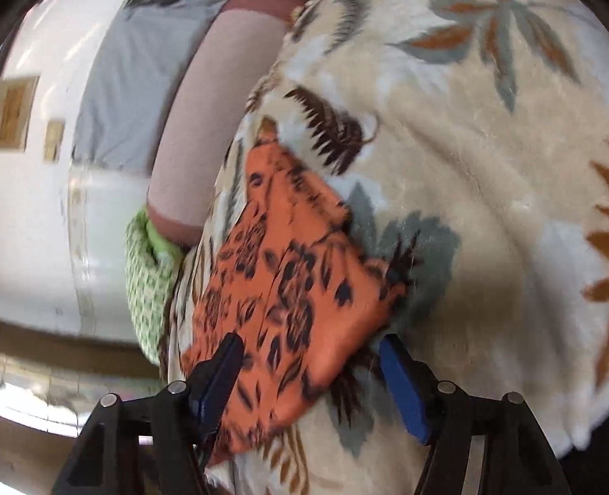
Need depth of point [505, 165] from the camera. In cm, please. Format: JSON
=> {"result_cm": 9.7}
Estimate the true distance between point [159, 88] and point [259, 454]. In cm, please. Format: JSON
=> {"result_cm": 87.1}
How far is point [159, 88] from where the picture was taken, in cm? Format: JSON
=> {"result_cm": 54.4}
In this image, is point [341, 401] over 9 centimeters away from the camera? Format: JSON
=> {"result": true}
